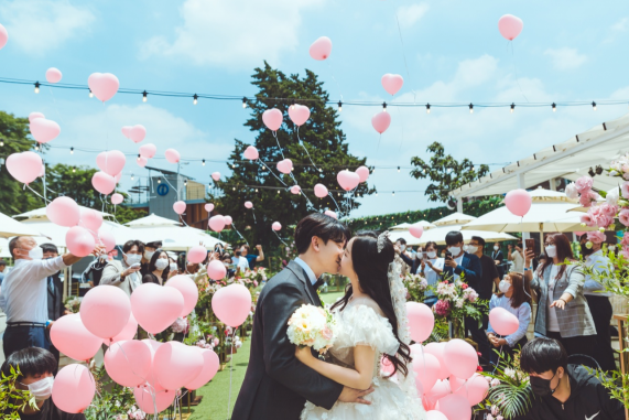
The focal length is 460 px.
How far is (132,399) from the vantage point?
3539 millimetres

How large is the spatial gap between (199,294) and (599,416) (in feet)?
15.9

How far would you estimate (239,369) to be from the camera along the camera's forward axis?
6.77 metres

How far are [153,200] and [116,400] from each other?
3500 cm

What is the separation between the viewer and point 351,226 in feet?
79.6

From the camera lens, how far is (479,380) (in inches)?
116

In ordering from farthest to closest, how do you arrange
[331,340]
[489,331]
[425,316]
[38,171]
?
[489,331]
[38,171]
[425,316]
[331,340]

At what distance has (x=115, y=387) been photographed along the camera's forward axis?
3534 mm

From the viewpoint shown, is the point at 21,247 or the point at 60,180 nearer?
the point at 21,247

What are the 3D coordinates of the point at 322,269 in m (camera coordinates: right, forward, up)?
(0.04, 2.07, -0.27)

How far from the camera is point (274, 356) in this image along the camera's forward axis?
5.76 ft

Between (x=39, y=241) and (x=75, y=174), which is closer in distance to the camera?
(x=39, y=241)

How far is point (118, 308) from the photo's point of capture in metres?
2.26

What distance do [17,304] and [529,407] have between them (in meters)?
4.41

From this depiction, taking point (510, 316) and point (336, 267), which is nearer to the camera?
point (336, 267)

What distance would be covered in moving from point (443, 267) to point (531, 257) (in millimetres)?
1893

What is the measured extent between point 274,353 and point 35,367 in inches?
66.8

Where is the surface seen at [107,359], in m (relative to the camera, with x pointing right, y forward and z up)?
(-1.02, 2.28, -0.74)

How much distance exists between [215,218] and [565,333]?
6625 millimetres

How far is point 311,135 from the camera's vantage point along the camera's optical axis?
23120mm

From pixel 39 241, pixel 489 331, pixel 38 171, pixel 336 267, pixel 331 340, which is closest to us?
pixel 331 340

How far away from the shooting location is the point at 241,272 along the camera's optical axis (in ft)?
29.4

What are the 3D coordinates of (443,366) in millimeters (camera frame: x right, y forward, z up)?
(825, 2908, -1000)
